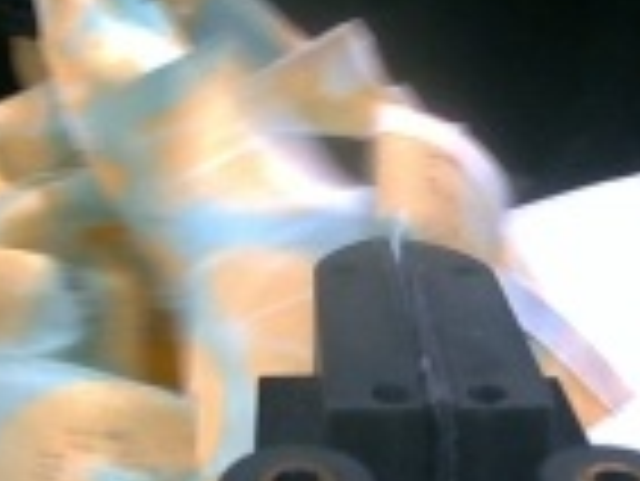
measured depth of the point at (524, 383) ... 8.6 centimetres.
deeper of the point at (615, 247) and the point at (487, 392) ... The point at (615, 247).
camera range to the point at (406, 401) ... 8.5 centimetres.
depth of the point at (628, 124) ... 158.9 centimetres.
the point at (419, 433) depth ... 8.4 centimetres.
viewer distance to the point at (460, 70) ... 154.2 centimetres.
